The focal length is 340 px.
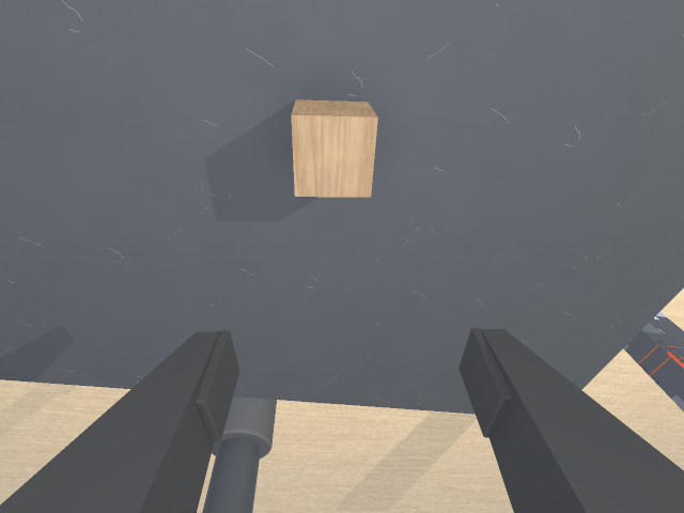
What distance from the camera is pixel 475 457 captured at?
2.21m

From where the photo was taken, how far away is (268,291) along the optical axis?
0.35 m

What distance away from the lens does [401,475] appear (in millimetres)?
2291

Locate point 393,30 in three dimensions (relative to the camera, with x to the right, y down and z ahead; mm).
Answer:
(35, -153, 227)

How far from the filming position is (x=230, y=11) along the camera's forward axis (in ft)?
0.71

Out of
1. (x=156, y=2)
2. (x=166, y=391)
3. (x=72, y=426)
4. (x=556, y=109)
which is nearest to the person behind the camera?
(x=166, y=391)

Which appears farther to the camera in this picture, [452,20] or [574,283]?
[574,283]

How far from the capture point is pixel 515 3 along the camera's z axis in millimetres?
223

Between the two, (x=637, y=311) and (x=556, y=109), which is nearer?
(x=556, y=109)

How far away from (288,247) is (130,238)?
0.14 m

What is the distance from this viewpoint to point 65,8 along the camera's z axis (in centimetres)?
21.1

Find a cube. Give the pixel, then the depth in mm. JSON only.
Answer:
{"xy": [333, 148], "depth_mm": 216}

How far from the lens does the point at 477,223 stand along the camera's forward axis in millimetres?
317

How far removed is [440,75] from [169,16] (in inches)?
7.35

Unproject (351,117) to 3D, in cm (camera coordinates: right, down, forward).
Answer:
(0.6, -8.6, 20.6)

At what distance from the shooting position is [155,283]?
334mm

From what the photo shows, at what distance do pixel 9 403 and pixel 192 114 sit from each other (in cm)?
217.8

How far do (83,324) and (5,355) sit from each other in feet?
0.36
